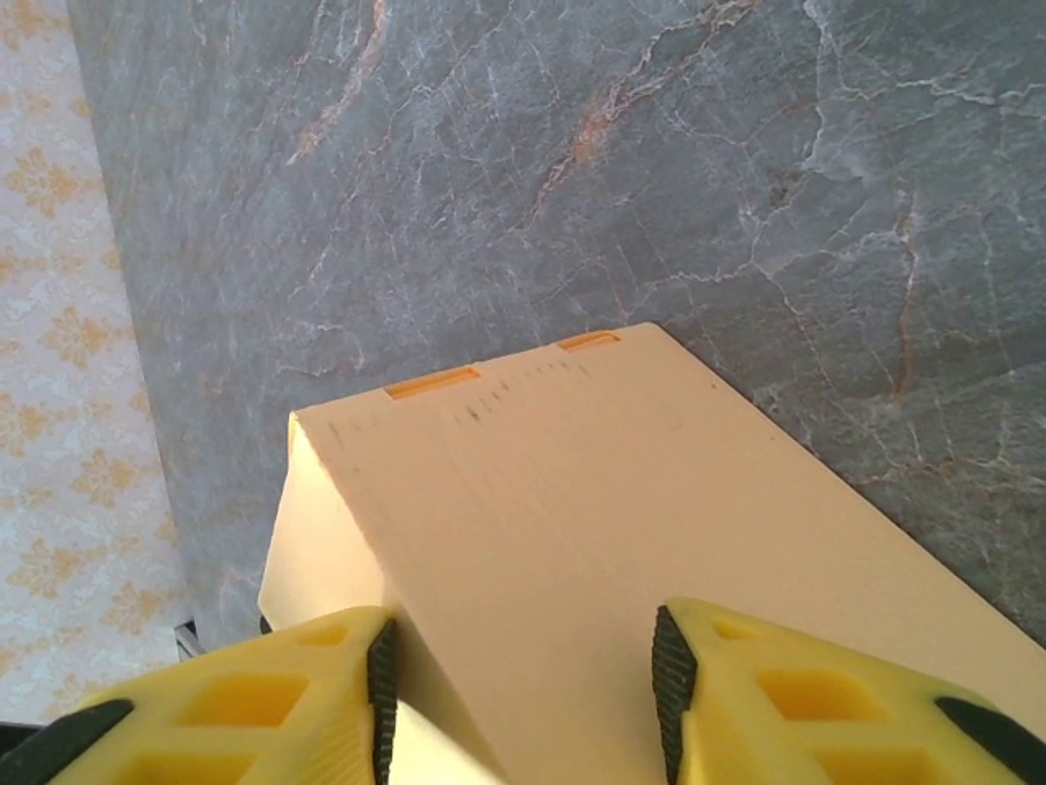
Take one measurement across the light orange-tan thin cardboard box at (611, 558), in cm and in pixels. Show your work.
Real span ≈ 13.6 cm
Edges: (260, 604), (891, 523)
Span in the image = √((891 - 260)² + (604 - 523)²) = 636 px
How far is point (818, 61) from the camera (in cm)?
13.0
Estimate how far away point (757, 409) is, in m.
0.154
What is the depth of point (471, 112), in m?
0.206
